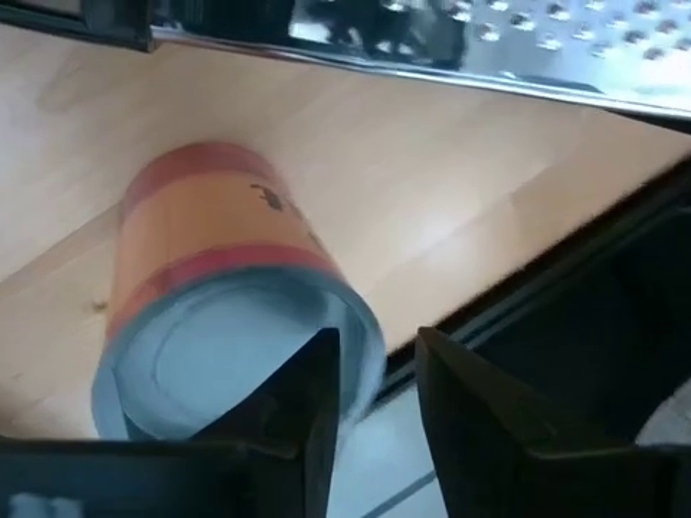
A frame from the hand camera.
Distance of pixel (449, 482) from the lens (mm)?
83 millimeters.

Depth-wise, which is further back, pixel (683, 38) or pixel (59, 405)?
Pixel (59, 405).

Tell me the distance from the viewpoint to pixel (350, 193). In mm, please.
185 millimeters.

